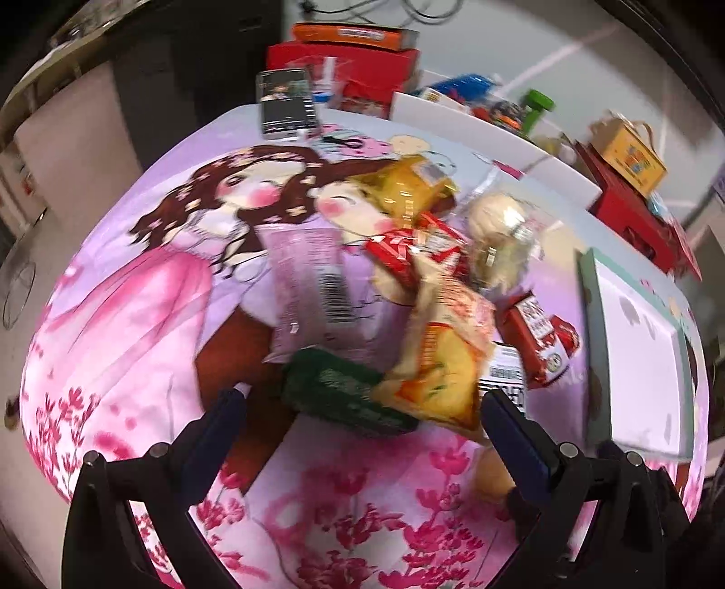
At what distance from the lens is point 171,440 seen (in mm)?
136

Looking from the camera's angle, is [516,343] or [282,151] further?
[282,151]

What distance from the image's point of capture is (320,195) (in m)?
0.239

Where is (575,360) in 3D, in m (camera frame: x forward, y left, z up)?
(0.199, -0.199, -0.045)

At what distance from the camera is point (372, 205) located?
0.242 metres

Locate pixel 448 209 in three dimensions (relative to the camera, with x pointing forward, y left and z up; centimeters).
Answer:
(26.0, -8.9, 10.4)

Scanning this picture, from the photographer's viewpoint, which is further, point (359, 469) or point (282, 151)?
point (282, 151)

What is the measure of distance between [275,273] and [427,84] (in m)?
0.692

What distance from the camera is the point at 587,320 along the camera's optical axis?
22.1 cm

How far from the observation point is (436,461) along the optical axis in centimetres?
15.4

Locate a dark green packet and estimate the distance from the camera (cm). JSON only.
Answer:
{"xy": [345, 399], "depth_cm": 13.3}

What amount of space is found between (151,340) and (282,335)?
0.360ft

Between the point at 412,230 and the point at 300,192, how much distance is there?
116 mm

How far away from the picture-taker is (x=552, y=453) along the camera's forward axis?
0.060 metres

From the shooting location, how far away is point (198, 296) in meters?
0.183

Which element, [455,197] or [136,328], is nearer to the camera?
[136,328]

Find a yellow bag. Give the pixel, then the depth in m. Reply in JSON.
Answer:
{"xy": [435, 376], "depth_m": 0.115}

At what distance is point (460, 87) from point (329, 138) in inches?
16.78

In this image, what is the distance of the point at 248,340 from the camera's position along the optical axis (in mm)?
175
